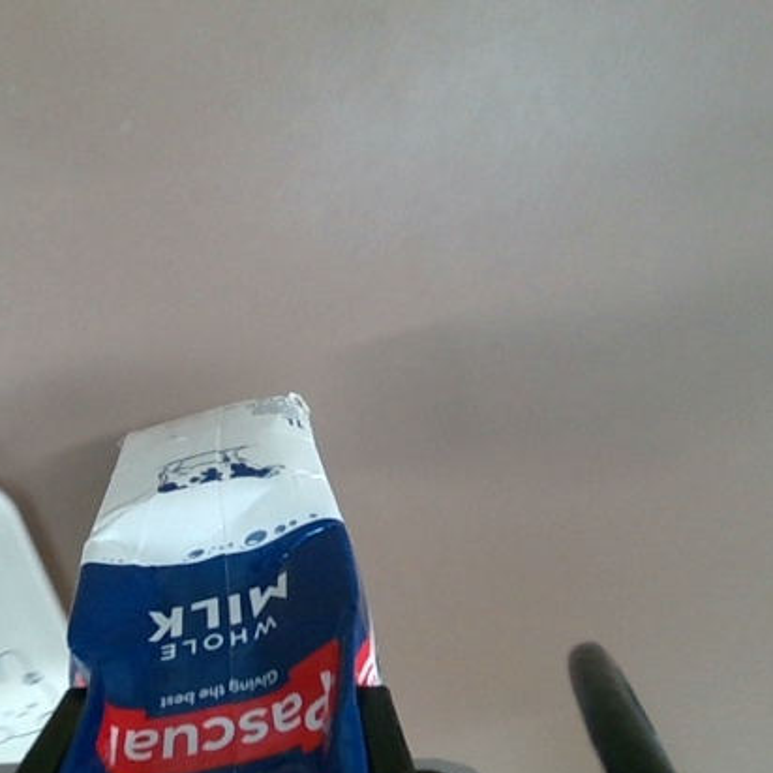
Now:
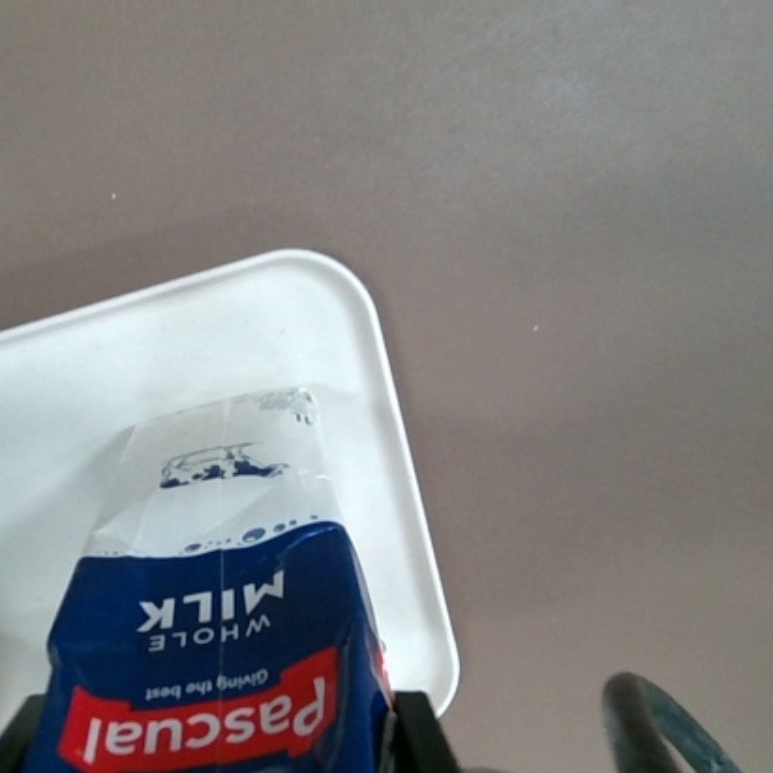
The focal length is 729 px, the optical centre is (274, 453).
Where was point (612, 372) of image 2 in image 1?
hidden
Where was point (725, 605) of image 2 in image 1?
hidden
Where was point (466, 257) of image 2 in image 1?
[77, 471]
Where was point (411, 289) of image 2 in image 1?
[45, 492]
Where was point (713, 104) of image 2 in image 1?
[218, 370]
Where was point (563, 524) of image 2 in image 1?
hidden
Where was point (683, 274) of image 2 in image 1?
hidden
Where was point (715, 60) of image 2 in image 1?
[214, 345]
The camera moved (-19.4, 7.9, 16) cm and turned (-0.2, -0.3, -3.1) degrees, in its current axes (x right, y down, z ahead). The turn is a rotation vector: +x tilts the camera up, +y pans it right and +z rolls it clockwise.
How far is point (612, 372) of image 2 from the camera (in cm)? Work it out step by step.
In image 1: hidden, so can't triangulate
Estimated depth ≈ 29.7 cm
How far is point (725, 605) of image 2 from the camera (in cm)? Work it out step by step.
In image 1: hidden, so can't triangulate
Estimated depth ≈ 32.6 cm
